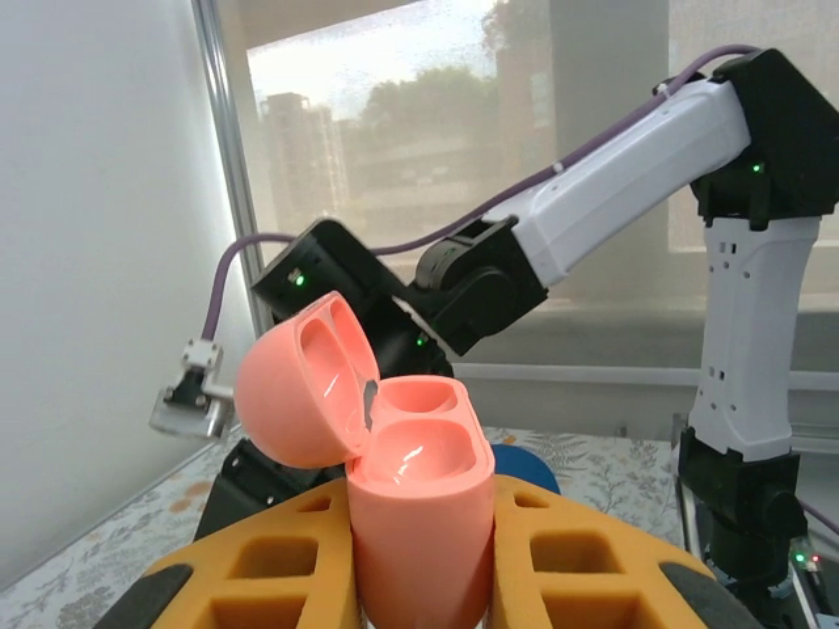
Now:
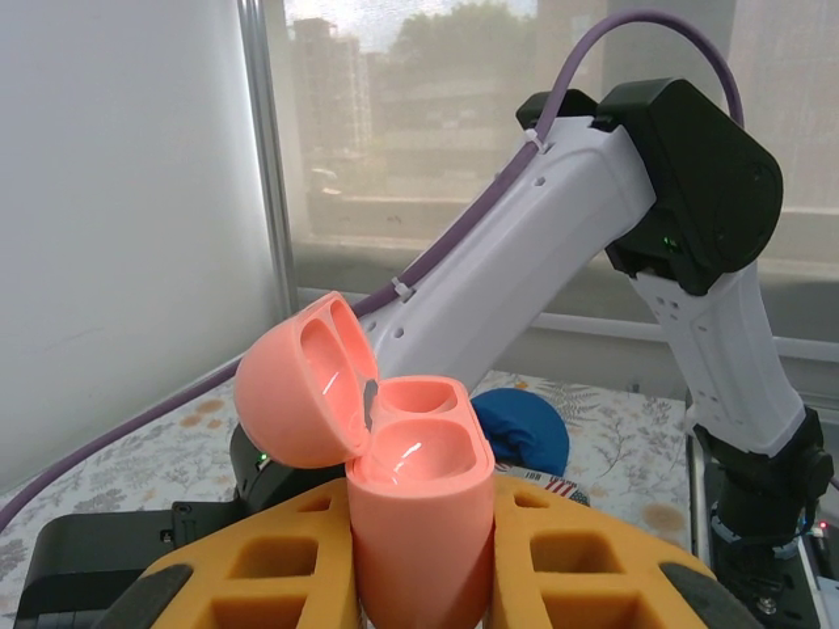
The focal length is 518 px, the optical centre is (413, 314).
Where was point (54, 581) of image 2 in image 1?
moved
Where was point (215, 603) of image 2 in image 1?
on the gripper
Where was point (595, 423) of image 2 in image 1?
[585, 473]
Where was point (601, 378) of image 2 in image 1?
[591, 420]
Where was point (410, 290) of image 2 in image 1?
moved
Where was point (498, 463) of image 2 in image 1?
hidden
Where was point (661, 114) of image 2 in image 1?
moved
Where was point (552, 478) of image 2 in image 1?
hidden
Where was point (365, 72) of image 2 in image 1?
[338, 139]
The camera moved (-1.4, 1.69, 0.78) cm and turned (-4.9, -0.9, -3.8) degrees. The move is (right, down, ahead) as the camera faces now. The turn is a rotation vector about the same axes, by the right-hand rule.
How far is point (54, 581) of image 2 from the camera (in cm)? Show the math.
Same point in image 1: it moved, so can't triangulate
Depth ~ 18.7 cm
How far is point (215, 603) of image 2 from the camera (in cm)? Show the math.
Same point in image 1: it moves with the camera, so can't triangulate
Depth ~ 6.0 cm
